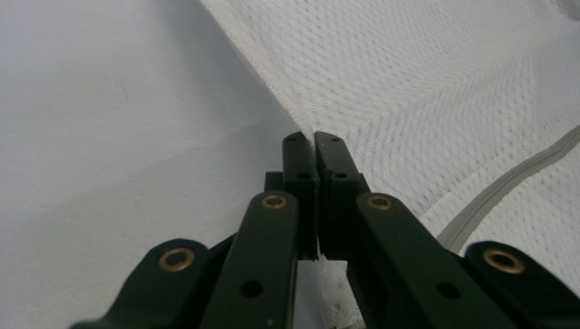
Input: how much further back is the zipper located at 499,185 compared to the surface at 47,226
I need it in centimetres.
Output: Roughly 8.5 cm farther from the camera.
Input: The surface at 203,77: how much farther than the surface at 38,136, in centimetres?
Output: Something like 3.1 cm.
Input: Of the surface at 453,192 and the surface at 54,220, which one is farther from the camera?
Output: The surface at 453,192 is the more distant one.
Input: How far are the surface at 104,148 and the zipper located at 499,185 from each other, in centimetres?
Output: About 20.8 cm apart.
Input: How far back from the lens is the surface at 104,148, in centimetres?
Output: Close to 10.8 cm.
